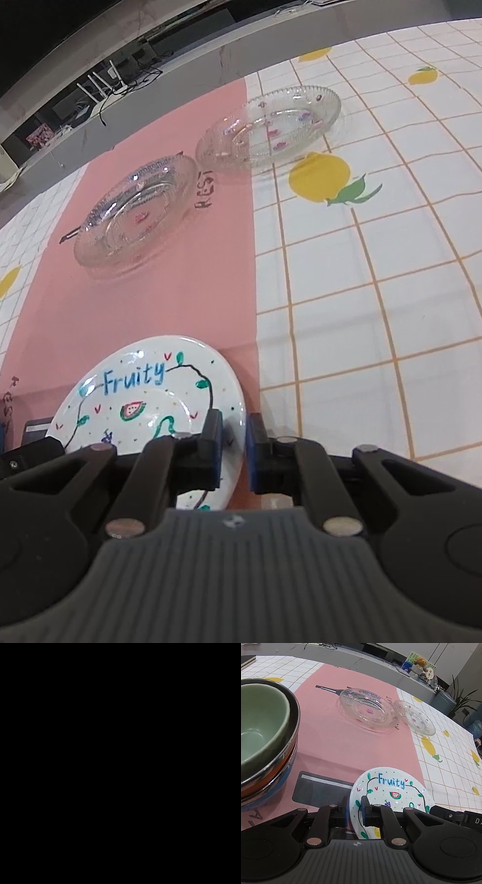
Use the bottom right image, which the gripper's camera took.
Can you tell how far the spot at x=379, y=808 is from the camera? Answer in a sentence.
The spot at x=379, y=808 sits about 10.3 cm away.
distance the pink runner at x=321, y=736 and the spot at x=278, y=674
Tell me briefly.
27.5 cm
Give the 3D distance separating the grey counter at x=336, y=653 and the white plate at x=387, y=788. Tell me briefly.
approx 143.7 cm
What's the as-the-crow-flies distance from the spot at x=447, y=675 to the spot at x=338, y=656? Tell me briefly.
Around 138.7 cm, point to point.
